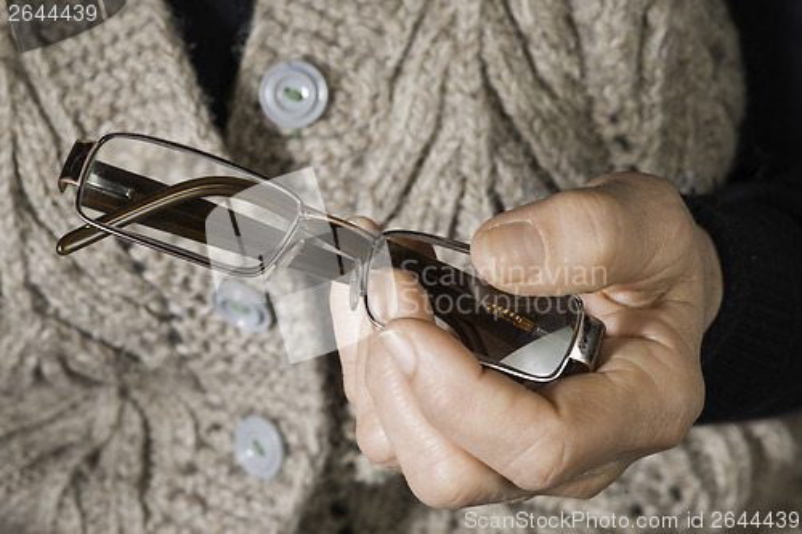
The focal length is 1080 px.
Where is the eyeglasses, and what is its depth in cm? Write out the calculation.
Pixel: (311, 249)
Edge pixels: (66, 162), (595, 350)
Apparent size = sqrt((595 - 66)**2 + (350 - 162)**2) = 561 px
Real size ~ 13.3 cm
Depth = focal length * real size / apparent size = 1080 * 13.3 / 561 = 25.6 cm
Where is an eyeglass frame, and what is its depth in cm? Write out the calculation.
Pixel: (278, 257)
Edge pixels: (61, 175), (600, 343)
Apparent size = sqrt((600 - 61)**2 + (343 - 175)**2) = 565 px
Real size ~ 13.2 cm
Depth = focal length * real size / apparent size = 1080 * 13.2 / 565 = 25.2 cm
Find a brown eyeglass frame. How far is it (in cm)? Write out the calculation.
Pixel: (302, 258)
Edge pixels: (61, 172), (600, 340)
Apparent size = sqrt((600 - 61)**2 + (340 - 172)**2) = 565 px
Real size ~ 13.3 cm
Depth = focal length * real size / apparent size = 1080 * 13.3 / 565 = 25.4 cm
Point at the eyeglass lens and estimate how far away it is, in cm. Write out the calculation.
Pixel: (185, 202)
Edge pixels: (85, 172), (286, 233)
Apparent size = sqrt((286 - 85)**2 + (233 - 172)**2) = 210 px
Real size ~ 4.8 cm
Depth = focal length * real size / apparent size = 1080 * 4.8 / 210 = 24.7 cm
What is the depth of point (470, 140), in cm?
29.8
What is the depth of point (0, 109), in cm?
28.6
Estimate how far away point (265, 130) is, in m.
0.29
